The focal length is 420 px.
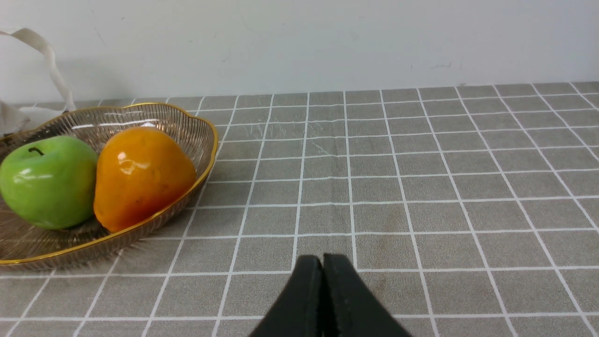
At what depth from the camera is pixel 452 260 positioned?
0.32 metres

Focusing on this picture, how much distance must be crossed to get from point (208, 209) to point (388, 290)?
0.18 meters

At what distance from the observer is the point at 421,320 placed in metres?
0.28

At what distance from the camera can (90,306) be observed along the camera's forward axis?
0.990ft

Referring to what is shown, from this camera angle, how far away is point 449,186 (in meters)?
0.39

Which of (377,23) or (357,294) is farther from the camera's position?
(377,23)

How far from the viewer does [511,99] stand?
0.52 metres

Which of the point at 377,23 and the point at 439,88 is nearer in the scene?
the point at 377,23

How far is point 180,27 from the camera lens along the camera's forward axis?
0.53 metres

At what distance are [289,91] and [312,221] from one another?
26.5cm

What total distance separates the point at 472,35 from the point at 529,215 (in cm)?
26.0

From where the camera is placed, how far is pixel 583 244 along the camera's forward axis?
1.055 feet

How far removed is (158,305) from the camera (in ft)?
0.98

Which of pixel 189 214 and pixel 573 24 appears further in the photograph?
pixel 573 24

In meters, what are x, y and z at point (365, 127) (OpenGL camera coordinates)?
(0.066, 0.056, -0.486)

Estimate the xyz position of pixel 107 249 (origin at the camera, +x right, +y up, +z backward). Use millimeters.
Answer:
(-153, -56, -325)

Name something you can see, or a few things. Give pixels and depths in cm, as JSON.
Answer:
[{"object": "plate", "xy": [201, 136], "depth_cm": 43.8}]

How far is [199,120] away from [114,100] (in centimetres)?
22.3
